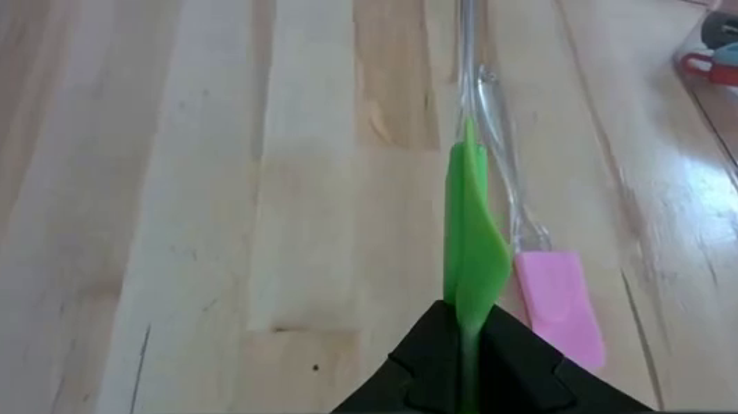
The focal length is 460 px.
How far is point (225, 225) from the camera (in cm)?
19.3
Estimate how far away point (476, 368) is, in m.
0.09
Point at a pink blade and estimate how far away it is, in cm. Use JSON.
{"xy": [551, 271], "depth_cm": 21.2}
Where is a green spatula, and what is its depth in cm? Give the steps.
Position in the image: (477, 250)
Edge pixels: (445, 271), (509, 272)
Apparent size = sqrt((509 - 445)**2 + (272 - 271)**2) = 64 px
True size ~ 1.4 cm
Depth = focal length * true size / apparent size = 460 * 1.4 / 64 = 10.1 cm
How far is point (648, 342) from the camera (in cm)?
21.4
